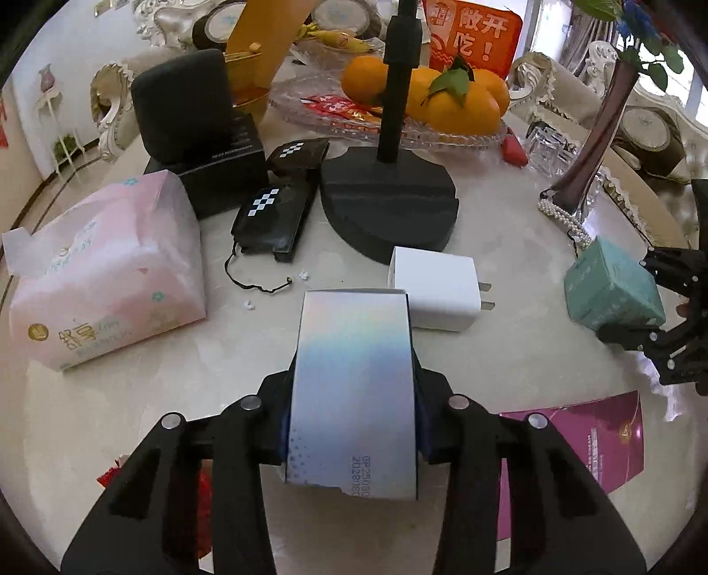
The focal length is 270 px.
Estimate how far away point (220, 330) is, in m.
0.130
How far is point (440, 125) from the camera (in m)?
0.201
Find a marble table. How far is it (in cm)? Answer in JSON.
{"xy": [133, 398], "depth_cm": 10.1}
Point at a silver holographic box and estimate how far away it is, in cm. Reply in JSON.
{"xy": [354, 389], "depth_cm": 8.1}
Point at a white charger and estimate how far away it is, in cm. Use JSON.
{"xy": [436, 288], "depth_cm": 12.0}
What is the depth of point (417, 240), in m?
0.148
